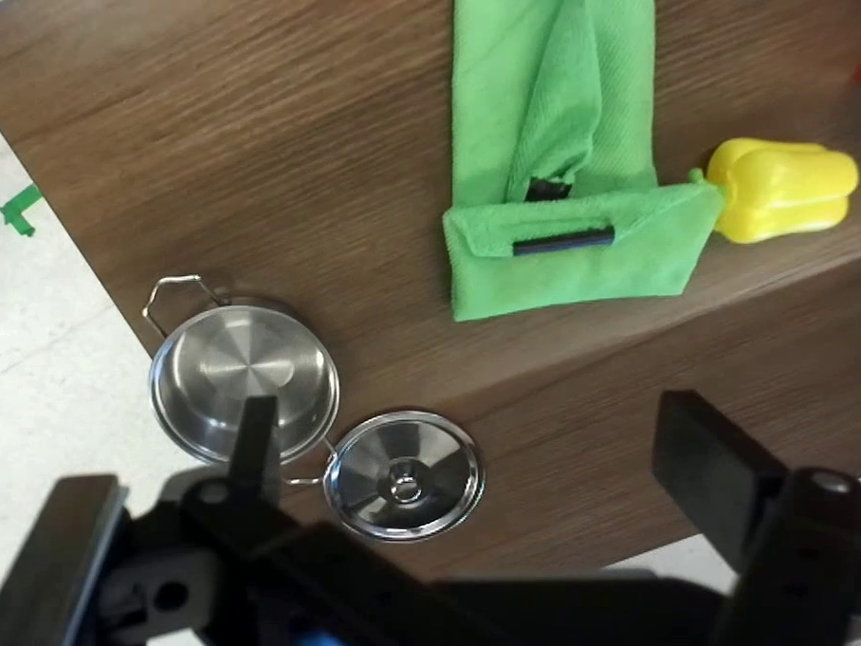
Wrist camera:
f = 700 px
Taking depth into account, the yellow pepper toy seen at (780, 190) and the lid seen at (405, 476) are 0.246 metres apart.
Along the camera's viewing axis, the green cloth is 0.305 metres out.
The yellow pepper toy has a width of 0.056 metres.
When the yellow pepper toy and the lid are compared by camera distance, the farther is the lid.
